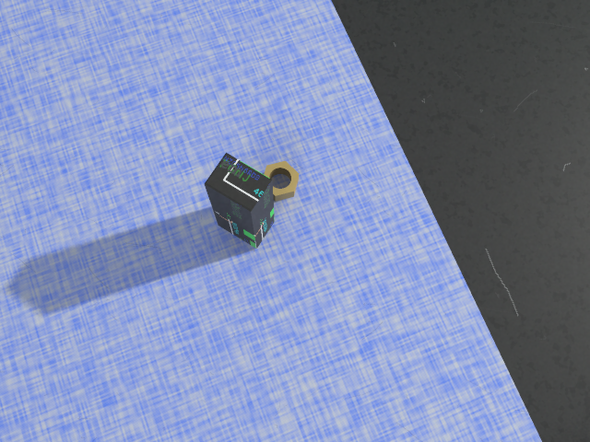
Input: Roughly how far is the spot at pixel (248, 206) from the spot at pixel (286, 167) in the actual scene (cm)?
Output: 7.8 cm
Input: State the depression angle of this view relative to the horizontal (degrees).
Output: 74 deg
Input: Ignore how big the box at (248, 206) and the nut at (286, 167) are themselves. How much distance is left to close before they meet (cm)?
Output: 1.1 cm
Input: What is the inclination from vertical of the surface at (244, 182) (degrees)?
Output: 90 deg
